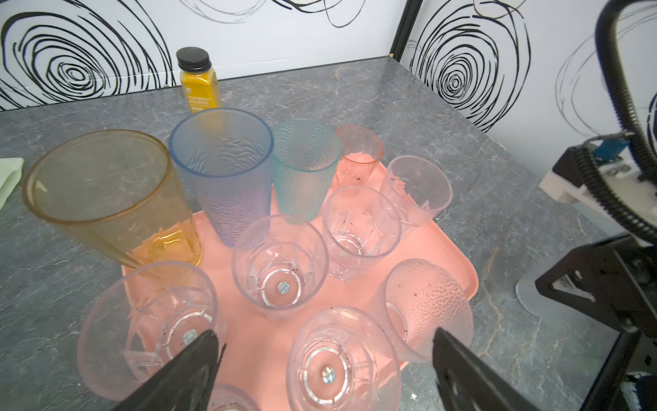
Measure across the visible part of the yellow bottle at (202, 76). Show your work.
Actual span ≈ 4.8 cm
Endpoints: (181, 81), (215, 74)
Apparent span = sqrt((215 - 181)^2 + (81 - 74)^2) = 35 px
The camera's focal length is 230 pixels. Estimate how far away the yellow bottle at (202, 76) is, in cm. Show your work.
Distance from the camera = focal length * actual span / apparent span = 230 * 4.8 / 35 = 31.5 cm
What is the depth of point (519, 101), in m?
0.52
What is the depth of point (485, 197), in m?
0.42
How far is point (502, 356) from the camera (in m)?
0.28
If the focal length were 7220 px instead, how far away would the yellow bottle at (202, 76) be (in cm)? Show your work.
Distance from the camera = focal length * actual span / apparent span = 7220 * 4.8 / 35 = 990.2 cm
